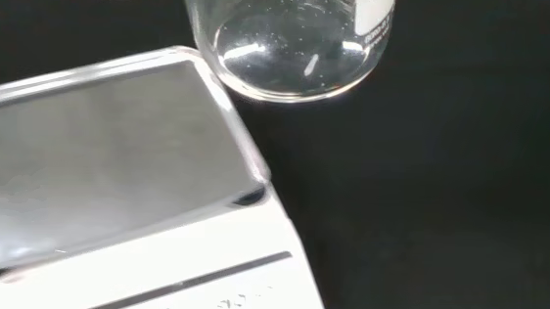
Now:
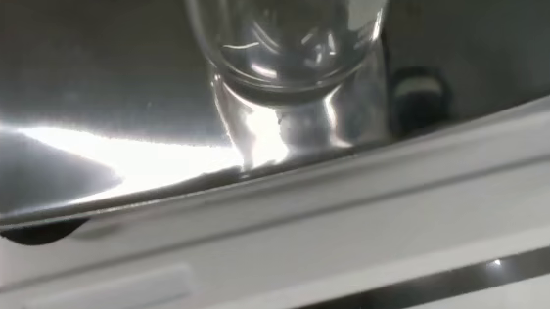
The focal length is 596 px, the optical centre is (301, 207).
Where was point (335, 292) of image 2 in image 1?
[121, 294]
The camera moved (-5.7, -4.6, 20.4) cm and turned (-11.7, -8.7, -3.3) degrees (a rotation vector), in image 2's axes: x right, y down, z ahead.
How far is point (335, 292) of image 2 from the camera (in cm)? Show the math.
Match in image 1: (121, 294)
Lens distortion: small
Corrected for the turn = (121, 294) rotated by (11.7, 8.7, 3.3) degrees = (216, 163)
Parallax in y = 163 - 292 = -129 px
Pixels from centre = 163 - 207 = -44 px
Depth = (focal length * move down - pixels from centre * move ahead) / parallax = (596 * (-4.6) - (-44) * 20.4) / (-129) = (-2741.6 - (-897.6)) / (-129) = -1844 / (-129) = 14.3 cm
